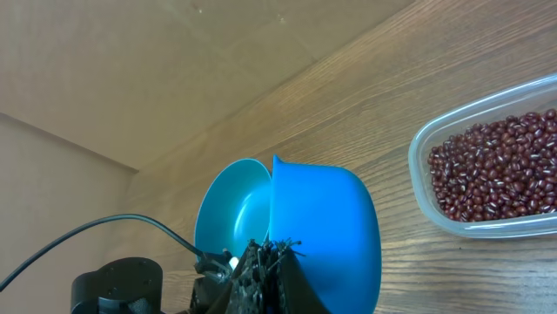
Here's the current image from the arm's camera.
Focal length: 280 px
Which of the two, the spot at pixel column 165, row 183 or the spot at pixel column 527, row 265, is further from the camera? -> The spot at pixel column 165, row 183 is further away.
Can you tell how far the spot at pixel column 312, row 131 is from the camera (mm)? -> 496 millimetres from the camera.
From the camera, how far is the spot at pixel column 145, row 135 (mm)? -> Looks like 832 millimetres.
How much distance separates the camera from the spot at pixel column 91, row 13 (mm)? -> Approximately 510 millimetres.
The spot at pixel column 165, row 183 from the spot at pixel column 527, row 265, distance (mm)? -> About 801 millimetres apart.
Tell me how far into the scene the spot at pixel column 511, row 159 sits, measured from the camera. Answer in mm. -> The depth is 237 millimetres.
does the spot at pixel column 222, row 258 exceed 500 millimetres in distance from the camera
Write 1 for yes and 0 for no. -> 0
